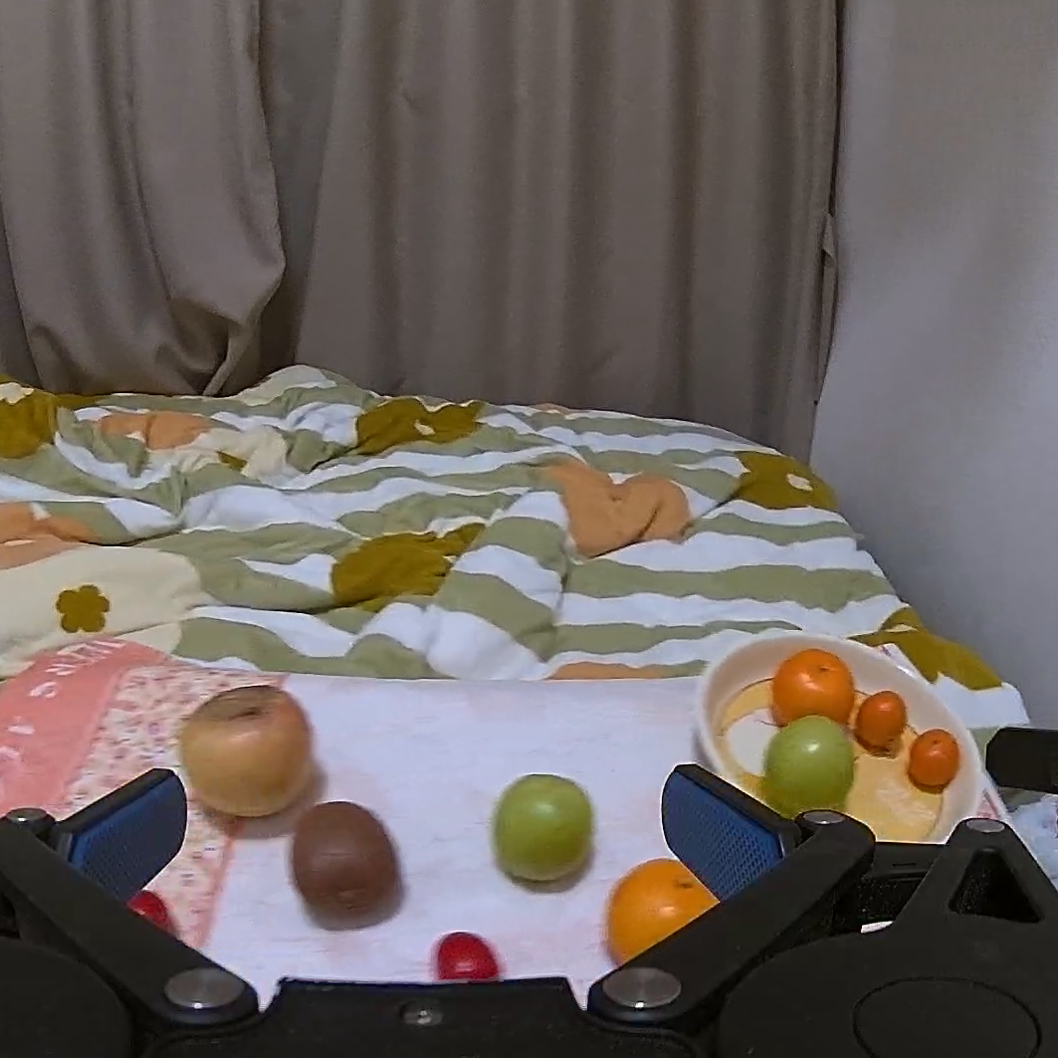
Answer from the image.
If someone said the tan apple at (248, 750) is to the right of the green apple at (810, 765) in this photo, would they be right?
Answer:
no
If one sentence says the brown kiwi at (345, 866) is not left of centre and another says the brown kiwi at (345, 866) is not right of centre, which sentence is wrong, the second or the first?
Answer:
the first
Using column numbers that increase to the right, is the column of the green apple at (810, 765) the bigger number compared with the tan apple at (248, 750)?
Answer:
yes
To blur out the brown kiwi at (345, 866) for privacy, which half of the image can stay sharp, left or right?
Answer:
right
